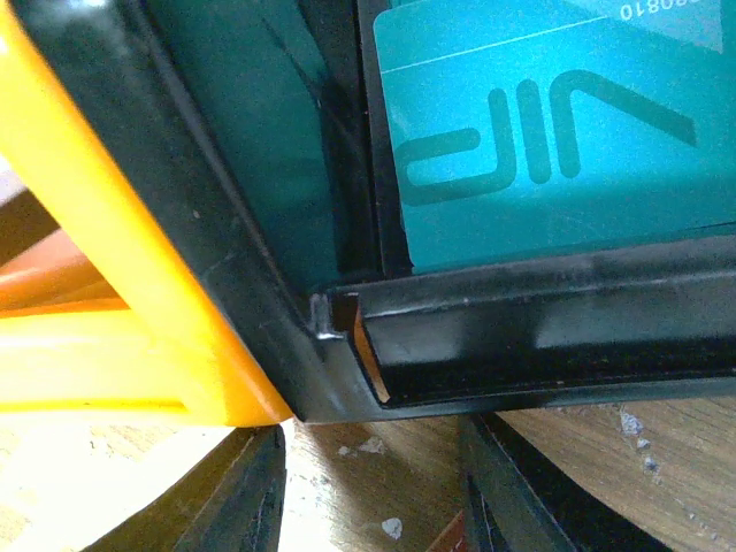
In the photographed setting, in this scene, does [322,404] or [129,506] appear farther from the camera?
[129,506]

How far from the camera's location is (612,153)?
0.269ft

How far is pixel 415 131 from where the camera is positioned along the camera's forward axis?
0.297ft

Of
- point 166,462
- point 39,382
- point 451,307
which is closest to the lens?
point 451,307

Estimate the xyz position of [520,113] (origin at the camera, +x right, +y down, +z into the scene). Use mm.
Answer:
(29, -32, 86)

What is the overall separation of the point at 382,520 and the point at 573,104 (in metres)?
0.094

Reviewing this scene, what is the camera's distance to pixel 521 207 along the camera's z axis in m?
0.086

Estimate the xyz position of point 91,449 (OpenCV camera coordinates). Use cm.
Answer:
(-7.4, 4.6, 11.9)

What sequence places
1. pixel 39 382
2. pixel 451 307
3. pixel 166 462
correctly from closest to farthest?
pixel 451 307
pixel 39 382
pixel 166 462

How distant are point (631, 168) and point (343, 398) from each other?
0.215 ft

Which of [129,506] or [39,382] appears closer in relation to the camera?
[39,382]

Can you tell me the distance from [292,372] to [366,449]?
0.047 meters

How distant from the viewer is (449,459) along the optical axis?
0.316 ft

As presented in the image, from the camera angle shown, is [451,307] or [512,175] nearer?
[451,307]

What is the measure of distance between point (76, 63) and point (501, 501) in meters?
0.080

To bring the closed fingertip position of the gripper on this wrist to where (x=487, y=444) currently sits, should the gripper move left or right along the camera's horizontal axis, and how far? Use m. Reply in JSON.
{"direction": "right", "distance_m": 0.020}

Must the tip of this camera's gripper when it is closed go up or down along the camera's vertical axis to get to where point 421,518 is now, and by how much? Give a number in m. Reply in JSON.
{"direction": "down", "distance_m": 0.019}

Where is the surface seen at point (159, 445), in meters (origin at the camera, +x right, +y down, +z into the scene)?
(-0.054, 0.043, 0.114)

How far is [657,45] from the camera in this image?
0.263 ft

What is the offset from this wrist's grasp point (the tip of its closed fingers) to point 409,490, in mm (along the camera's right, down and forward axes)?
(8, 14, 2)

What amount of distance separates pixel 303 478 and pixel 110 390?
0.163 ft

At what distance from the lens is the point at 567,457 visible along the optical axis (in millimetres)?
91

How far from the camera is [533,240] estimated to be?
85 mm

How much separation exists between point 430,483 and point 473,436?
0.056 ft

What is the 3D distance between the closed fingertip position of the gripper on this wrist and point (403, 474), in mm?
13

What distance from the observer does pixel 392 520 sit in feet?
0.322

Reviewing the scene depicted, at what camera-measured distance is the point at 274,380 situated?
0.212ft
